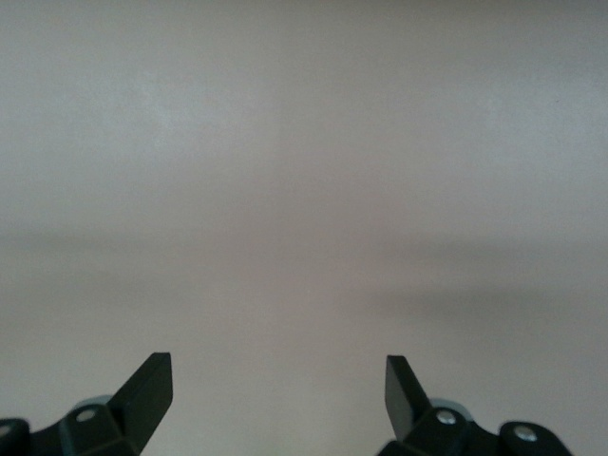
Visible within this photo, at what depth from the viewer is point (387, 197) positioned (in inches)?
21.21

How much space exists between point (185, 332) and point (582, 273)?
61.9 cm

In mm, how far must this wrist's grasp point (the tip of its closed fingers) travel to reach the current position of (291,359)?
453

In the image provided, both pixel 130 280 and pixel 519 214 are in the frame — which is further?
pixel 130 280

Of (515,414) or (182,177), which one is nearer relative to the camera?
(182,177)

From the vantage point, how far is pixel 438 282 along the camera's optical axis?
559 mm

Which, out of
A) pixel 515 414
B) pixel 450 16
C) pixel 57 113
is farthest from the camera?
pixel 515 414

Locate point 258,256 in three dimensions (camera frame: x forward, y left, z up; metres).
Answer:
(0.562, 0.073, -0.042)

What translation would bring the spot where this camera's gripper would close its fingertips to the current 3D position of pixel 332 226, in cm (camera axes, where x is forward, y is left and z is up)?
(38.6, -4.9, 6.4)

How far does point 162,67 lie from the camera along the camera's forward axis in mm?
517

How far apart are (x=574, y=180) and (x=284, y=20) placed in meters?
0.469

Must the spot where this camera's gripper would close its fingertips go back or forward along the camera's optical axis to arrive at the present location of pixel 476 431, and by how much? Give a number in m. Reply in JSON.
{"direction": "back", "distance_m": 0.061}

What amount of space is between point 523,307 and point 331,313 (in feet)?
0.972

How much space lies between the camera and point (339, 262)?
1.835ft

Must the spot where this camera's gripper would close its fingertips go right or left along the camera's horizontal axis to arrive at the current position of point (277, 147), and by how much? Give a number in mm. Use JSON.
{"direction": "left", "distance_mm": 30}

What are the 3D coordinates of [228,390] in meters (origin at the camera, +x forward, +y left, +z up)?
(0.606, 0.129, -0.268)

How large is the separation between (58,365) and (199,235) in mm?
337

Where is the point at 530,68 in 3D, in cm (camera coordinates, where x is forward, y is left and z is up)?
(50.0, -30.8, 22.1)

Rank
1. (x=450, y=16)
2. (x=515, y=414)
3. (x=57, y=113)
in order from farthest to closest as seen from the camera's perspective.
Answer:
(x=515, y=414) > (x=57, y=113) > (x=450, y=16)

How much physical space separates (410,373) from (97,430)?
0.327ft

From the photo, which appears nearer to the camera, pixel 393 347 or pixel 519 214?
pixel 519 214

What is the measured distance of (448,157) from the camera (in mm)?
525

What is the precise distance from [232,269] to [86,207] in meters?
0.241

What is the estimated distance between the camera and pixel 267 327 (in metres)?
0.583

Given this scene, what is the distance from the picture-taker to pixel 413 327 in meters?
0.573

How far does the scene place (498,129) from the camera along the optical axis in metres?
0.516

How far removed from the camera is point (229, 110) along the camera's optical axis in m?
0.525
